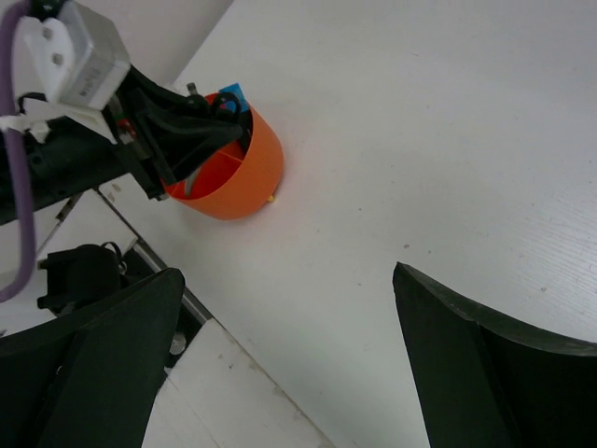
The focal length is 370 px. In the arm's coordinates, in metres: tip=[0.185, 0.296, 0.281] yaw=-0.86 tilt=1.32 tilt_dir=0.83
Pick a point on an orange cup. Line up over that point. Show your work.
Orange cup: at (233, 177)
Where the gripper would land: (408, 341)
Error right in the picture ≈ -0.148 m
Error up in the picture ≈ 0.172 m
Picture right, in the arm's axes = (cos(yaw), sin(yaw)) = (cos(-0.86), sin(-0.86)) = (0.652, -0.758)
Picture up, in the arm's axes = (-sin(yaw), cos(yaw)) = (0.758, 0.652)
Move = error right × picture right + error up × picture up = -0.148 × (0.652, -0.758) + 0.172 × (0.758, 0.652) = (0.034, 0.224) m
Goal = tip + move = (0.185, 0.296) + (0.034, 0.224) = (0.219, 0.520) m
Distance to move = √(0.034² + 0.224²) = 0.227 m
Already lined up (within 0.02 m)? 0.227 ≥ 0.02, so no
